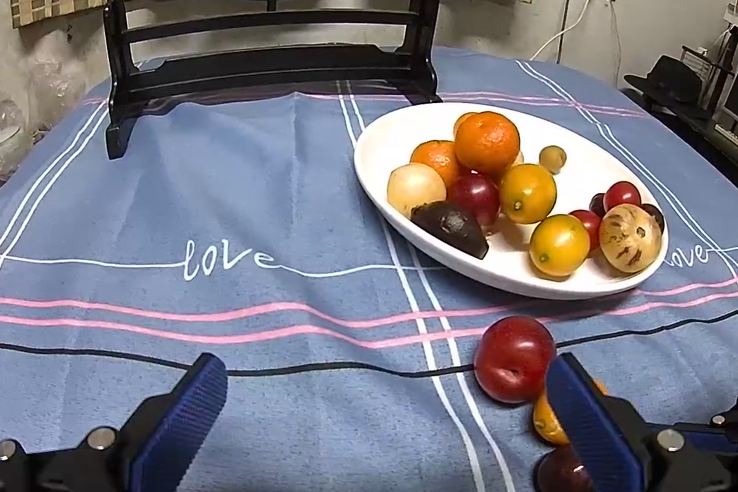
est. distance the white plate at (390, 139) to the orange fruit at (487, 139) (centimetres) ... 10.5
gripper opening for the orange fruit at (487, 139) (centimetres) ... 4.2
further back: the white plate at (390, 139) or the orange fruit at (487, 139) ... white plate
